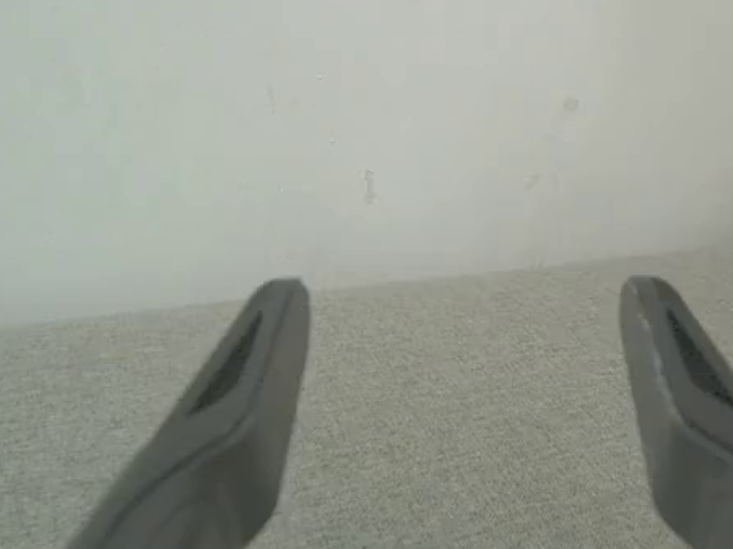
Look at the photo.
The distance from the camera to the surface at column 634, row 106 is 18.4 inches.
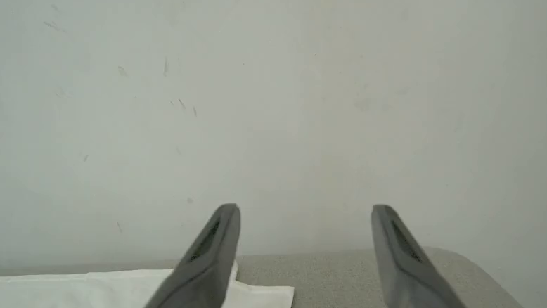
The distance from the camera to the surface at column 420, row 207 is 23.4 inches.
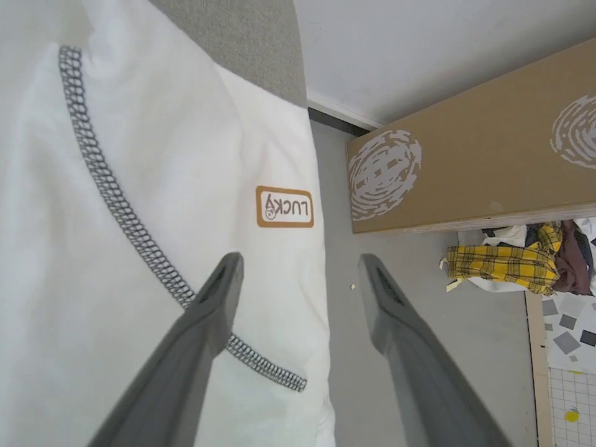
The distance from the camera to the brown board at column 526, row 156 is 19.2 inches.
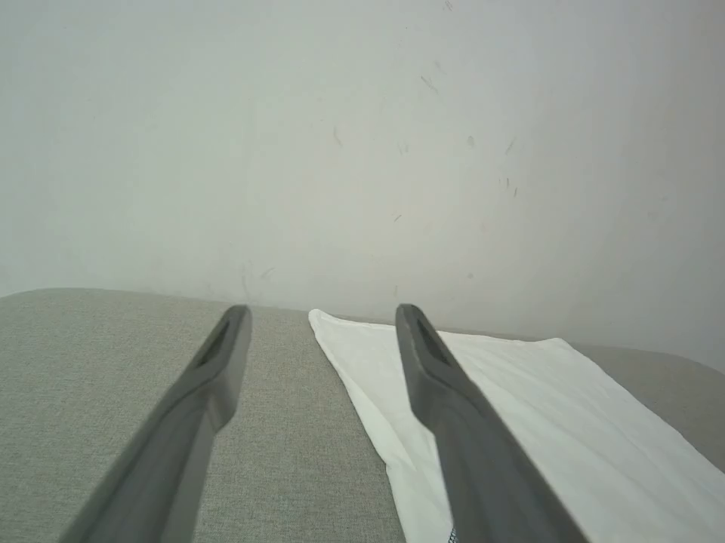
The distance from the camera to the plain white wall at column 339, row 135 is 20.8 inches.
